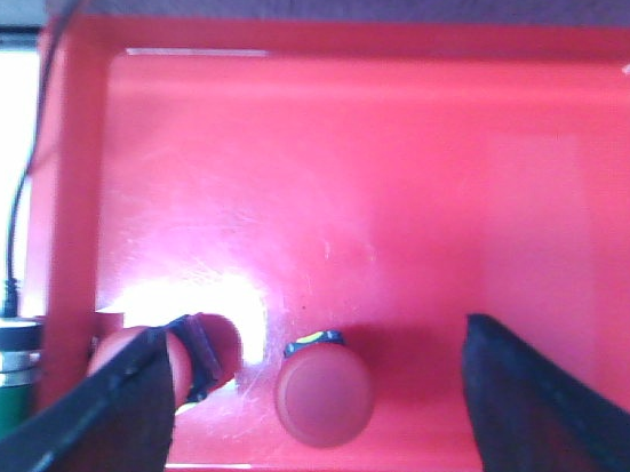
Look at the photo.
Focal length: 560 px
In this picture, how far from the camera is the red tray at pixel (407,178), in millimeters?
300 millimeters
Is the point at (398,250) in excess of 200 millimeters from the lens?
yes
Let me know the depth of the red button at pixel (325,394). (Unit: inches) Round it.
8 inches
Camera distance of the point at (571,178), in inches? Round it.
12 inches
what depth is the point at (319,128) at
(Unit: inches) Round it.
12 inches
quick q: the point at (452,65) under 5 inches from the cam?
no
